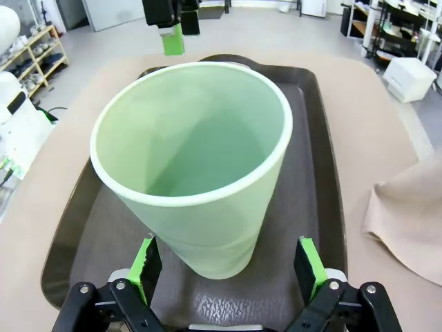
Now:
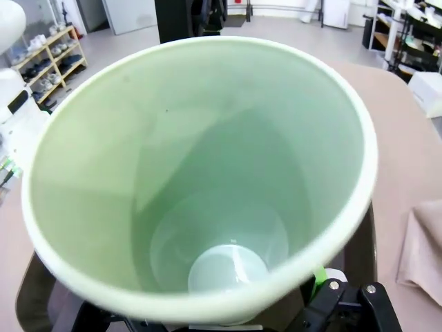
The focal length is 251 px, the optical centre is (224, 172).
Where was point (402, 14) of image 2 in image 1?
[379, 2]
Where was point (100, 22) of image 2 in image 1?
[79, 19]
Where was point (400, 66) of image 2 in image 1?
[378, 52]
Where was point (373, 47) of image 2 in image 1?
[351, 34]
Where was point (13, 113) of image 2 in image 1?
[12, 113]
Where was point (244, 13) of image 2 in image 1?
[222, 5]
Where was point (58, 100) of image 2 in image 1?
[42, 100]
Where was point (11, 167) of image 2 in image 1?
[10, 165]
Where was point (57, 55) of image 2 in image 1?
[39, 55]
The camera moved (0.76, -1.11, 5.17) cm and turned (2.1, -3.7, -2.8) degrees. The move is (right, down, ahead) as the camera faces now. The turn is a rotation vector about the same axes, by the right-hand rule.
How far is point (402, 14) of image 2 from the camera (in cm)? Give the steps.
In image 1: (379, 2)
Lens distortion: too large to triangulate
Depth by eye ≈ 149.5 cm
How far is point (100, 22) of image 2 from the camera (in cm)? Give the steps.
In image 1: (79, 19)
Lens distortion: too large to triangulate
Depth by eye ≈ 371.4 cm
